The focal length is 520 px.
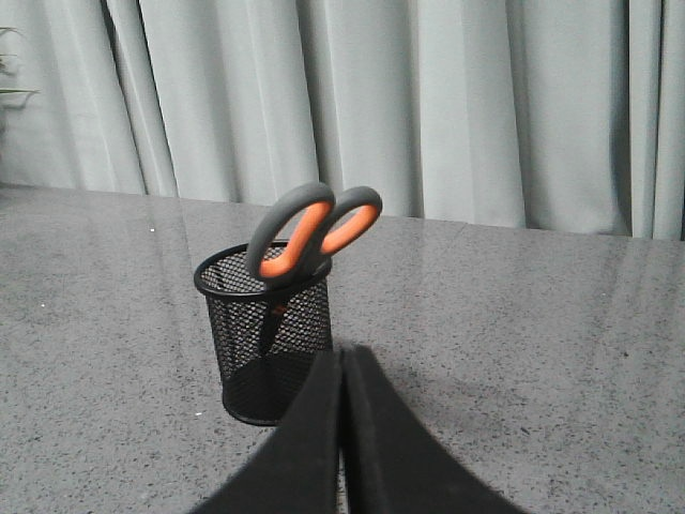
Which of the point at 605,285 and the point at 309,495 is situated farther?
the point at 605,285

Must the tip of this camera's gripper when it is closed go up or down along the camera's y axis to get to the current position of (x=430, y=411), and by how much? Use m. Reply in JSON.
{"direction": "down", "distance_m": 0.076}

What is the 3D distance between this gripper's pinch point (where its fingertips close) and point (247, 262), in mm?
172

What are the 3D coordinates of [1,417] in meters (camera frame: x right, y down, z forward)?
(-0.239, 0.119, 0.366)

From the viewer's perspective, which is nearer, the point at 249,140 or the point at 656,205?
the point at 656,205

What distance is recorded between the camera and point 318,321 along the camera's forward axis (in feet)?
1.10

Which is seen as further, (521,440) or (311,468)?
(521,440)

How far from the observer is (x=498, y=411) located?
1.104ft

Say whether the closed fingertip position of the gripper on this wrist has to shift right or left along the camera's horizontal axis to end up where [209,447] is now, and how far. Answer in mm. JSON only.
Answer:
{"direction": "left", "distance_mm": 85}

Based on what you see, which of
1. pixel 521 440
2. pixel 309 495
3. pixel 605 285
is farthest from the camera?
pixel 605 285

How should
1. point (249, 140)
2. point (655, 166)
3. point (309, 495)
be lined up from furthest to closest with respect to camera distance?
point (249, 140) > point (655, 166) > point (309, 495)

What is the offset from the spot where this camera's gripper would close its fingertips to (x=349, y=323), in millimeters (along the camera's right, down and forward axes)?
(2, 36, 334)

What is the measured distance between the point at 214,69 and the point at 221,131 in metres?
0.09

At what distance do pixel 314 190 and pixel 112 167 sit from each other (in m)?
0.78

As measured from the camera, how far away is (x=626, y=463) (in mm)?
291

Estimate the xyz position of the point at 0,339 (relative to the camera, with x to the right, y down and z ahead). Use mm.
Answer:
(-304, 83, 465)

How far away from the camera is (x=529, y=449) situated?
30.6 centimetres

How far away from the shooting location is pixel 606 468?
28.9 centimetres

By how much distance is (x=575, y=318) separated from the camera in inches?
17.15

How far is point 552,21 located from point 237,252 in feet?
1.45

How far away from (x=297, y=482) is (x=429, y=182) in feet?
2.07

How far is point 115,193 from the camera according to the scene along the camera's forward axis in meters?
0.92

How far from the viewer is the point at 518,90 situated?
0.61 m

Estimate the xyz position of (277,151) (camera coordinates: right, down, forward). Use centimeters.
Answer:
(-9.8, -13.4, 74.6)

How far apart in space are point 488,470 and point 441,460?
0.822ft

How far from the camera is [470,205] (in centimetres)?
65.1

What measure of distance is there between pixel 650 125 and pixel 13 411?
628 millimetres
